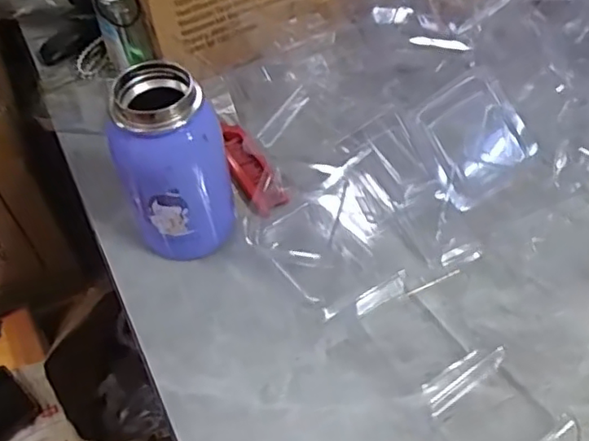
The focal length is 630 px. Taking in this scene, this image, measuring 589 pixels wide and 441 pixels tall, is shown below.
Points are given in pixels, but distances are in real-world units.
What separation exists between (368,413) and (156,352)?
15.3 cm

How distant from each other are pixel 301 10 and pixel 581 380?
0.420m

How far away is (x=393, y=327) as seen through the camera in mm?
445

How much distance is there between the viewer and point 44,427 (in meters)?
0.696

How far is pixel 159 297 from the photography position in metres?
0.469

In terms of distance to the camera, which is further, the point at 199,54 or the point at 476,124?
the point at 199,54

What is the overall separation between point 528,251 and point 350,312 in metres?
0.147

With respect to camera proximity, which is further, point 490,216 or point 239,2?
point 239,2

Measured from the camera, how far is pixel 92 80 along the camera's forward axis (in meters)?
0.639

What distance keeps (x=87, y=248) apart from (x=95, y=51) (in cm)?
25.0

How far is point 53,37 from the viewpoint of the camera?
68.2 cm

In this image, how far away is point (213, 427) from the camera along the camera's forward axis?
1.345 ft

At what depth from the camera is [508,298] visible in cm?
45.4

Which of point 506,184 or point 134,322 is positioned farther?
point 506,184

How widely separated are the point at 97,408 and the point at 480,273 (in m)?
0.592

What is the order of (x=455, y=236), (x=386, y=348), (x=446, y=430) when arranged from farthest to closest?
1. (x=455, y=236)
2. (x=386, y=348)
3. (x=446, y=430)

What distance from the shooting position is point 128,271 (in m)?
0.484

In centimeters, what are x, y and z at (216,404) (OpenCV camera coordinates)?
(-5.2, 12.3, 41.8)

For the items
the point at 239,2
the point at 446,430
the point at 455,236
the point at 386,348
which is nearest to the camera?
the point at 446,430

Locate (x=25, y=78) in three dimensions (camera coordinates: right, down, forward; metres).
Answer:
(-0.320, -0.169, 0.753)

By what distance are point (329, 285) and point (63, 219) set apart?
0.411 meters

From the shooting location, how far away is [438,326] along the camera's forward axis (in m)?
0.446

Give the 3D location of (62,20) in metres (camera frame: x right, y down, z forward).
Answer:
(-0.259, -0.224, 0.706)
